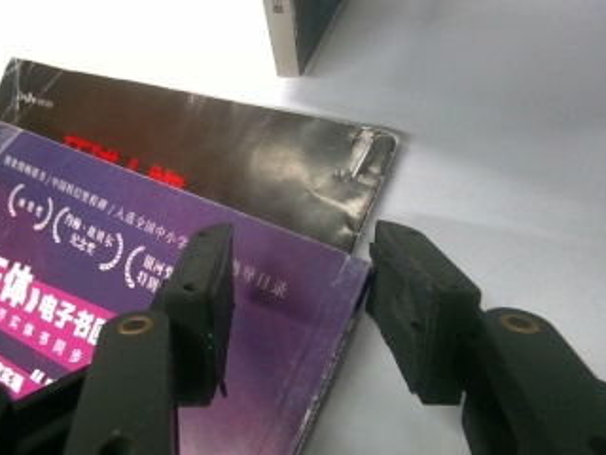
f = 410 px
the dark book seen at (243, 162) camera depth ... 0.136 m.
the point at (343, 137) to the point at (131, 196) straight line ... 0.077 m.
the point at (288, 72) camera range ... 0.132 m.
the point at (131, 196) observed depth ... 0.142 m.
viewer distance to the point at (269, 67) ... 0.146 m.
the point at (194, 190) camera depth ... 0.140 m.
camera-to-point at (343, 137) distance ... 0.125 m.
